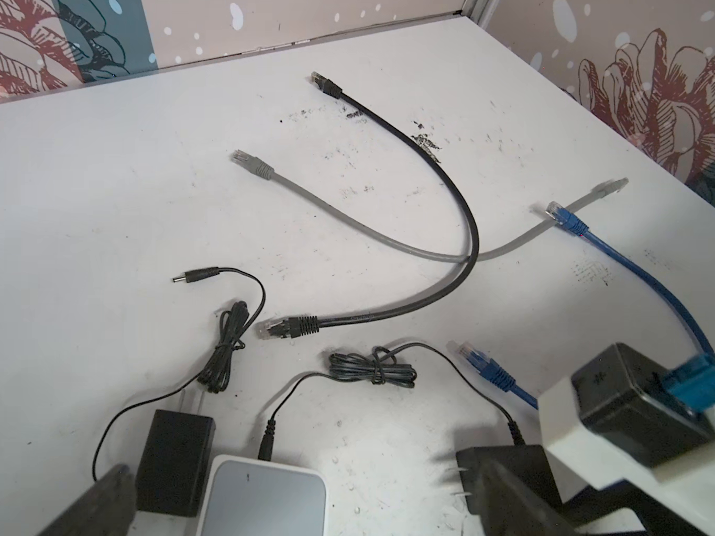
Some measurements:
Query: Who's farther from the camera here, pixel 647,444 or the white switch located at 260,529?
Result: white switch located at 260,529
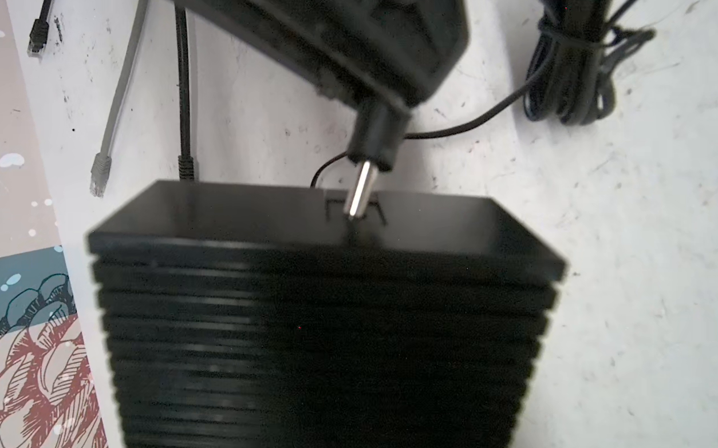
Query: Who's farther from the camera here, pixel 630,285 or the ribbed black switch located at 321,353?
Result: pixel 630,285
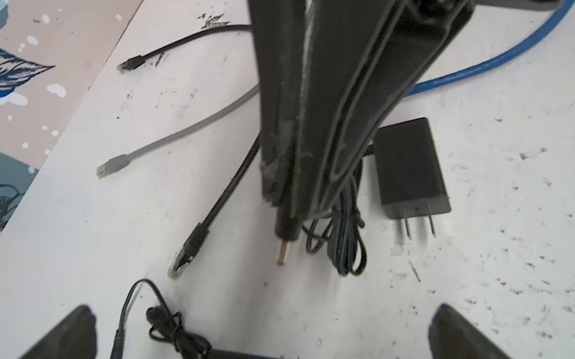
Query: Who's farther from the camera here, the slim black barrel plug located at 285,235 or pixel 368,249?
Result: pixel 368,249
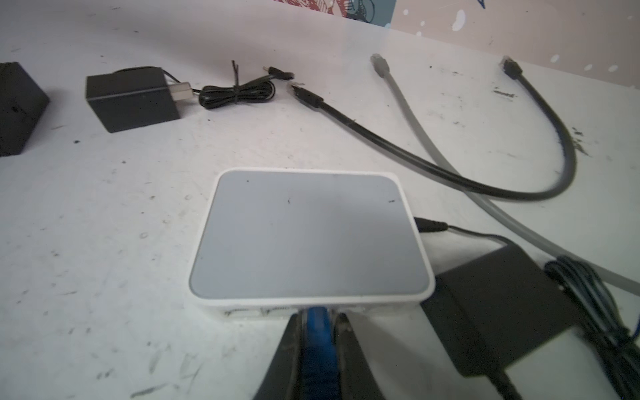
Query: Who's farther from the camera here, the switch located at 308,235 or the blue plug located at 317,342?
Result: switch
